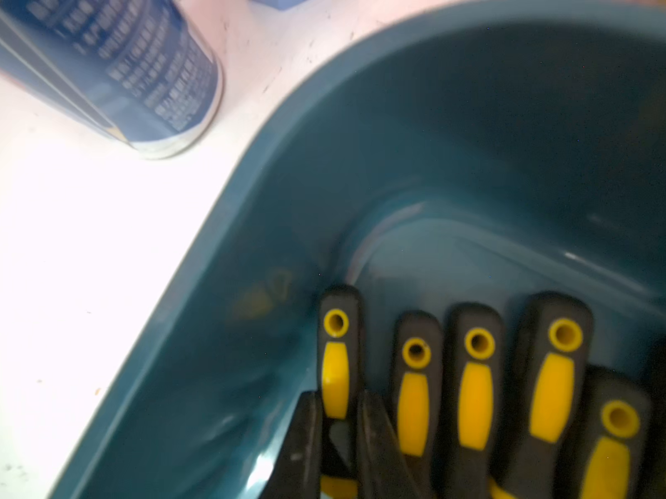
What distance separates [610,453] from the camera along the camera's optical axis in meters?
0.075

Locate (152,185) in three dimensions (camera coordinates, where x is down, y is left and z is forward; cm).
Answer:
(-2.8, 8.5, 13.6)

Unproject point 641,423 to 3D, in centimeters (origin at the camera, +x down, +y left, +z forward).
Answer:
(4.6, -8.7, 7.4)

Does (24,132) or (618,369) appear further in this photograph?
(24,132)

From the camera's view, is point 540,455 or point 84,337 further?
point 84,337

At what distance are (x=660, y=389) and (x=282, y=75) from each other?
0.569ft

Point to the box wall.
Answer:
(261,194)

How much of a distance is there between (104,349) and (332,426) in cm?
11.0

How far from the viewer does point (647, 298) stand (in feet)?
0.283

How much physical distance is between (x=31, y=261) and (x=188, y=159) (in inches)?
3.66

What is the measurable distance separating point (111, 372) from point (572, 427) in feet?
0.569

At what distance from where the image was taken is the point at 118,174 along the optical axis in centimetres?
14.2

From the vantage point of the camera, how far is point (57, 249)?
5.63 inches

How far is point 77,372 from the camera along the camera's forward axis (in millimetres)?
130

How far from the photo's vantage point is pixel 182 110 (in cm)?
12.7

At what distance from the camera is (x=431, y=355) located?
0.090 meters

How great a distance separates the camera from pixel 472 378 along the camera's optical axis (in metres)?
0.087

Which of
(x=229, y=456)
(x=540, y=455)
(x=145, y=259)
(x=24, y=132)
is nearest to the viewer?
(x=540, y=455)
